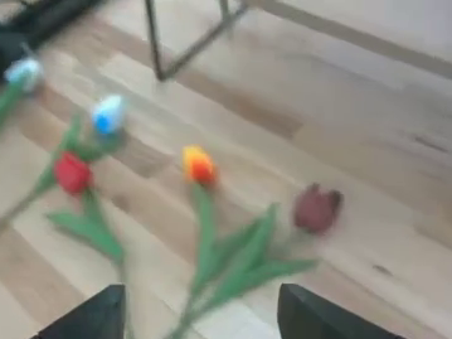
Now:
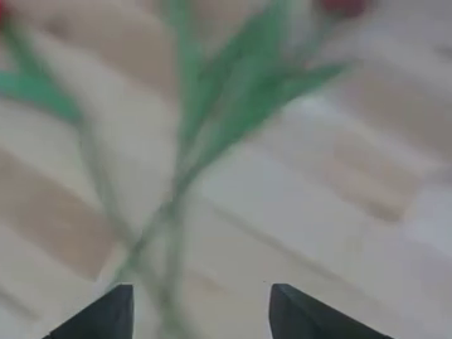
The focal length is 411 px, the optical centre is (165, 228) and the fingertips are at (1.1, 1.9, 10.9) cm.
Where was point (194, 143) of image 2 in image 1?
[201, 294]
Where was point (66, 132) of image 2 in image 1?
[108, 266]
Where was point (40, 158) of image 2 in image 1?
[83, 280]
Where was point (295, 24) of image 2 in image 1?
[279, 230]
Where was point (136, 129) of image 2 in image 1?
[161, 275]
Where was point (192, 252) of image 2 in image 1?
out of view
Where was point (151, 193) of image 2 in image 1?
[162, 324]
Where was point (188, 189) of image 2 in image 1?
[191, 326]
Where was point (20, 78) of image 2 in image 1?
[86, 223]
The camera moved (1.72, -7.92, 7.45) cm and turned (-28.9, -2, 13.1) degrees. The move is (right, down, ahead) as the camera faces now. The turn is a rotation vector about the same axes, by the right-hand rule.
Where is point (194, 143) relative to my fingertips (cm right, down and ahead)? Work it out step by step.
In image 1: (201, 294)
Lens distortion: small
Without the rotation = (201, 294) rotated by (28.9, 2, -13.1) degrees = (208, 69)
Shift in y = 69 - 143 = -74 px
Pixels from centre = 69 - 228 = -159 px
Depth = (focal length * move down - pixels from centre * move ahead) / shift = (411 * (-7.92) - (-159) * 7.45) / (-74) = (-3255.12 - (-1184.55)) / (-74) = -2070.57 / (-74) = 28.0 cm
Right of the camera = (x - centre x) * depth / focal length = (194 - 165) * 28.0 / 411 = 2.0 cm
Down from the camera = (y - centre y) * depth / focal length = (143 - 228) * 28.0 / 411 = -5.8 cm
From the fingertips = (right, down, depth) - fingertips = (2.0, -5.8, 28.0) - (1.1, 1.9, 10.9) = (0.9, -7.7, 17.1) cm
Would the fingertips close on that exact spot? no
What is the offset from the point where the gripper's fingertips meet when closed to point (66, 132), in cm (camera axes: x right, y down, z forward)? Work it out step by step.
In image 1: (108, 266)
Lens distortion: small
Without the rotation = (108, 266) rotated by (28.9, 2, -13.1) degrees = (104, 62)
Shift in y = 62 - 132 = -70 px
Pixels from centre = 62 - 228 = -166 px
Depth = (focal length * move down - pixels from centre * move ahead) / shift = (411 * (-7.92) - (-166) * 7.45) / (-70) = (-3255.12 - (-1236.7)) / (-70) = -2018.42 / (-70) = 28.8 cm
Right of the camera = (x - centre x) * depth / focal length = (66 - 165) * 28.8 / 411 = -6.9 cm
Down from the camera = (y - centre y) * depth / focal length = (132 - 228) * 28.8 / 411 = -6.7 cm
From the fingertips = (right, down, depth) - fingertips = (-6.9, -6.7, 28.8) - (1.1, 1.9, 10.9) = (-8.0, -8.6, 17.9) cm
Would the fingertips close on that exact spot? no
